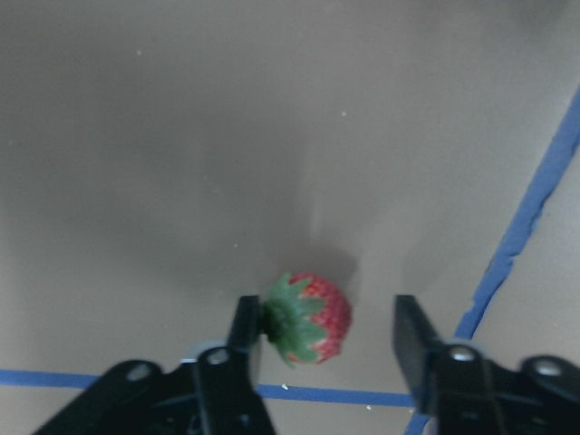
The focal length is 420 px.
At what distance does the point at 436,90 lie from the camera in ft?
0.416

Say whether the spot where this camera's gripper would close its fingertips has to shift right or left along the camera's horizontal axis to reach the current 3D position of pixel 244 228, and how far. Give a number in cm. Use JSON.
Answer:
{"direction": "left", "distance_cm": 3.0}

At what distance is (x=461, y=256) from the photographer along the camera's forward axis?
6.32 inches

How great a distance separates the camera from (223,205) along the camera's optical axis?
5.65 inches

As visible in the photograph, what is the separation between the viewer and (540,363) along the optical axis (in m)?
0.103

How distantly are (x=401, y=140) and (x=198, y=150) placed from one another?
0.210ft

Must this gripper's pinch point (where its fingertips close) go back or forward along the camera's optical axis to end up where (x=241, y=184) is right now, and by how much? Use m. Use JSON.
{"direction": "back", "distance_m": 0.019}

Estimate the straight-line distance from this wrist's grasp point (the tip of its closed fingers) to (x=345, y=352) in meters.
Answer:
0.034

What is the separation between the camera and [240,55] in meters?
0.119

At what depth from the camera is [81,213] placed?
14.2 centimetres

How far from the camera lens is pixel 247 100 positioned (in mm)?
125

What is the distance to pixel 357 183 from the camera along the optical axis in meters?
0.142

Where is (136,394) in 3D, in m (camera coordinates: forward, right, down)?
(0.096, -0.036, 0.040)

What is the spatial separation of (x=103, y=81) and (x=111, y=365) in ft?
0.401

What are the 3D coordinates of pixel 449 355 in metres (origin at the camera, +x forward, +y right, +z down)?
(0.109, 0.040, 0.036)

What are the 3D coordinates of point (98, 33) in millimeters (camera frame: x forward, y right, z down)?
(114, -53, -49)

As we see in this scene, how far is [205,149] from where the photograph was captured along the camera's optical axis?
0.133 meters

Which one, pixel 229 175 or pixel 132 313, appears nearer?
pixel 229 175

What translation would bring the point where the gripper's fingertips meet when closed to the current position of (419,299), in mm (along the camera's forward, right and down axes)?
(12, 38, -5)

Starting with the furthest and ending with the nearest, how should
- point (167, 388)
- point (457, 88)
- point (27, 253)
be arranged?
point (27, 253) > point (457, 88) > point (167, 388)

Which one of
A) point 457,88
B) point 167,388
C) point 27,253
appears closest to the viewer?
point 167,388

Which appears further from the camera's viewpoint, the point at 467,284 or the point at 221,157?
the point at 467,284

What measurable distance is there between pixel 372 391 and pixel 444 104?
0.137m

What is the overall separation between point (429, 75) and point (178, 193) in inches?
3.39

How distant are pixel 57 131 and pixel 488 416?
134 mm

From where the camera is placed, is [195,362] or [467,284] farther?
[467,284]

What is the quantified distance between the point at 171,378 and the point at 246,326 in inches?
1.09
